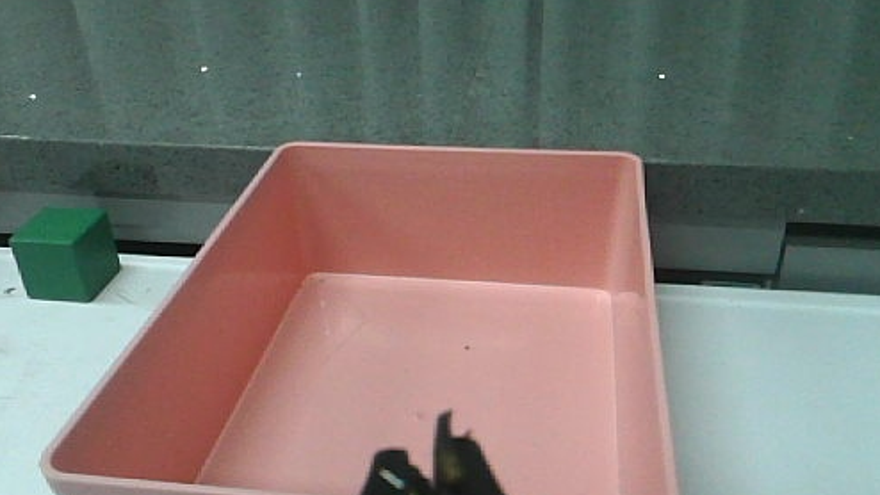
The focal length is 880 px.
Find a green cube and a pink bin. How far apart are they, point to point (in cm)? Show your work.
Green cube: at (65, 248), depth ≈ 59.7 cm
Pink bin: at (380, 285), depth ≈ 61.5 cm
Difference across the image ≈ 21.4 cm
Depth difference = 61.5 - 59.7 = 1.8 cm
Total distance = √(difference across the image² + depth difference²) = √(21.4² + 1.8²) = 21.5 cm
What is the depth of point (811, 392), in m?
0.511
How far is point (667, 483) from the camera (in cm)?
31.4
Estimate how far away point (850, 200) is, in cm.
55.7
